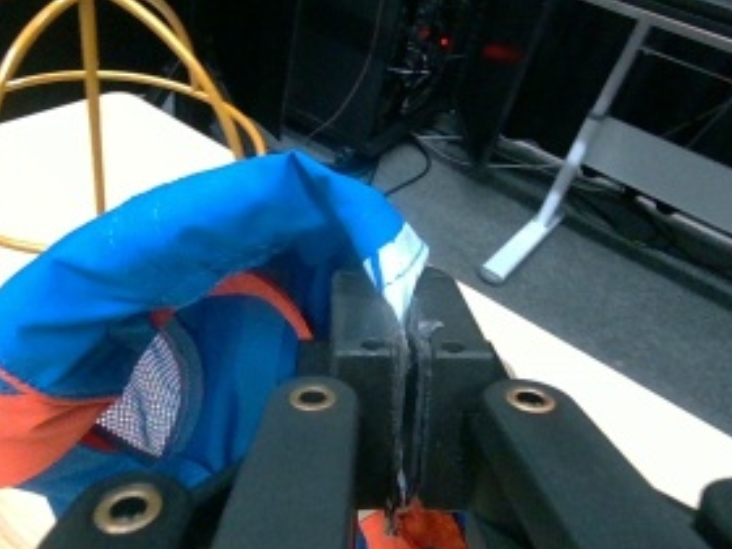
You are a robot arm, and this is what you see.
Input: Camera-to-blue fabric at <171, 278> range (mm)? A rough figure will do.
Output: 100 mm
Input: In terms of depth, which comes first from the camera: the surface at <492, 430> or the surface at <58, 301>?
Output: the surface at <492, 430>
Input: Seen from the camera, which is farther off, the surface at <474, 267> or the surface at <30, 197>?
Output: the surface at <474, 267>
